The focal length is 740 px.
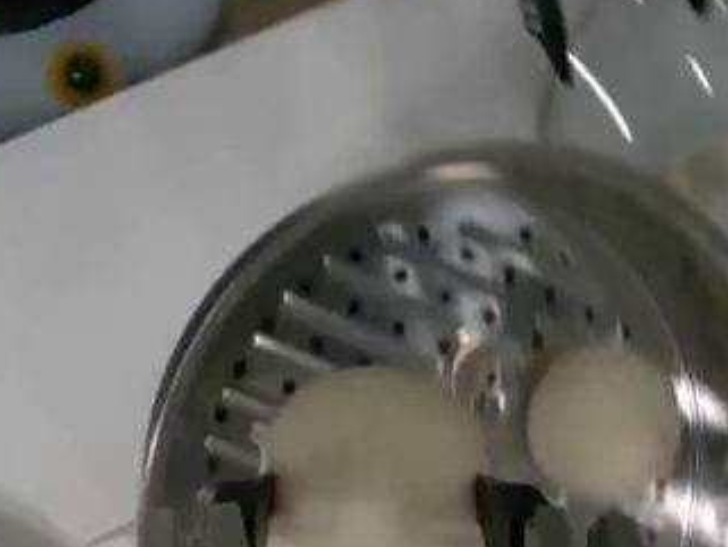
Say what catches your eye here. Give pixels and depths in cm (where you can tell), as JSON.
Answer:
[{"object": "held baozi", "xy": [368, 455]}, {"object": "steamer tray", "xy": [388, 284], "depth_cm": 35.9}]

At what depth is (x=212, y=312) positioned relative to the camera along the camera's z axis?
28.5cm

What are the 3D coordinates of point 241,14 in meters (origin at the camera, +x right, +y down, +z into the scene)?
(-0.191, -0.398, 1.167)

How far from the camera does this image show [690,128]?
1.872 feet

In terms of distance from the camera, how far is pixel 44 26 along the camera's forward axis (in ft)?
3.138

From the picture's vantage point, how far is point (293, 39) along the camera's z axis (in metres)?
0.504

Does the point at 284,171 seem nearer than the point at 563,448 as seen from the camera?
No

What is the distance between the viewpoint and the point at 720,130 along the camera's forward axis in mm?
577

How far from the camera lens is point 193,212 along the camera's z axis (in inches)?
18.83

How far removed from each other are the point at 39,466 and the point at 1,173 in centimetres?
18.1

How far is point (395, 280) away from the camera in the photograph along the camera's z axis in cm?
36.0

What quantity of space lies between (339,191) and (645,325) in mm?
199

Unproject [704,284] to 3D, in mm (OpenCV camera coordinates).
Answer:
(158, 6, 351)

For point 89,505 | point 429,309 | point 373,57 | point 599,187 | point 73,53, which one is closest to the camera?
point 599,187

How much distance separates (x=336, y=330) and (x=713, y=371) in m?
0.190

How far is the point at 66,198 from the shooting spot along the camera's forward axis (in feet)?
1.503

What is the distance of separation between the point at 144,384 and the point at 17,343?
80 mm

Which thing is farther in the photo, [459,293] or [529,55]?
[529,55]
